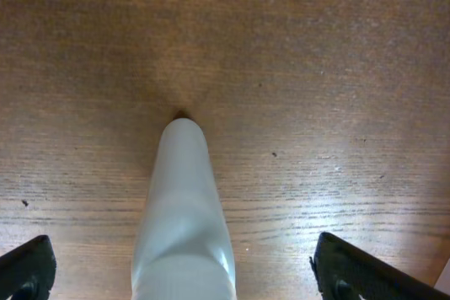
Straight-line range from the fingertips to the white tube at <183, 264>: 2.4 centimeters.
